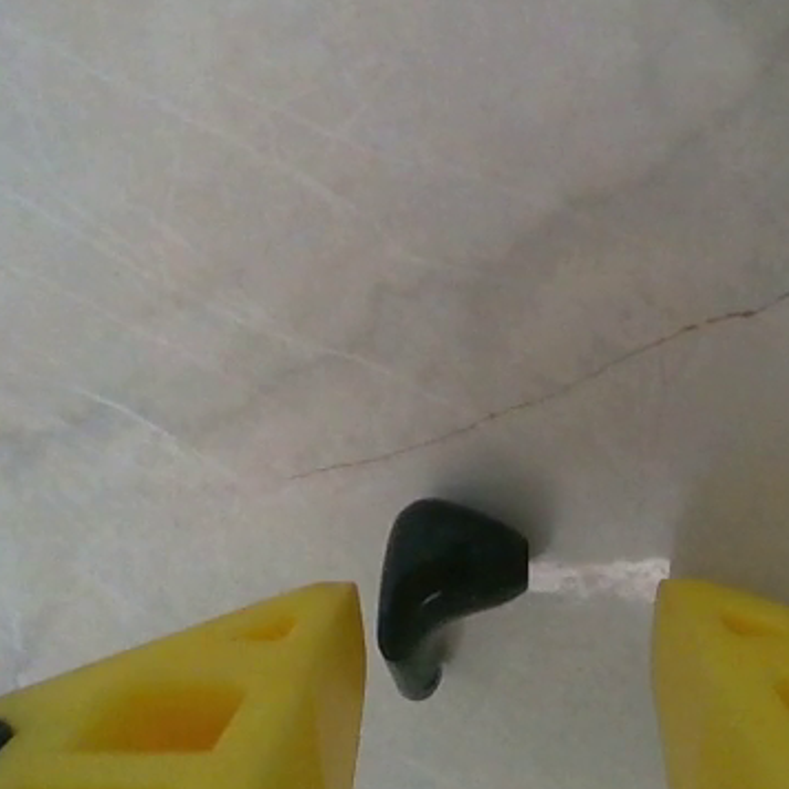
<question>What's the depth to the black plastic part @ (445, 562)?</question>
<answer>3.8 inches.</answer>
